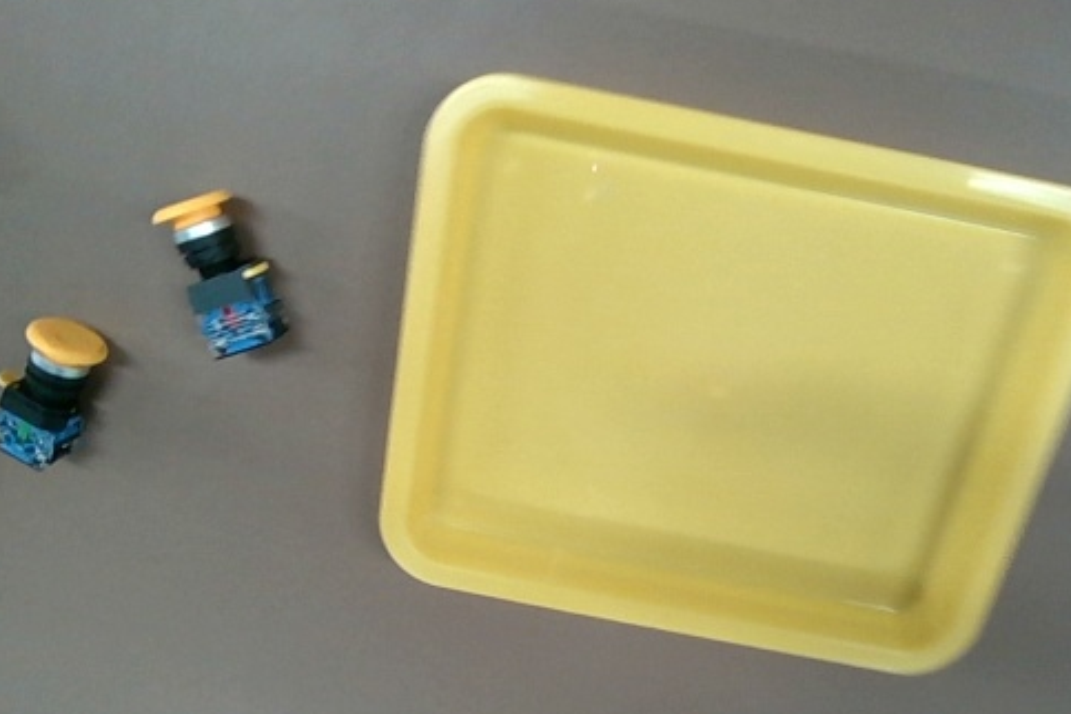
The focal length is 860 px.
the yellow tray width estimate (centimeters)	33.1
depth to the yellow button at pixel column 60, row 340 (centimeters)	44.4
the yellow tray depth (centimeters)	45.7
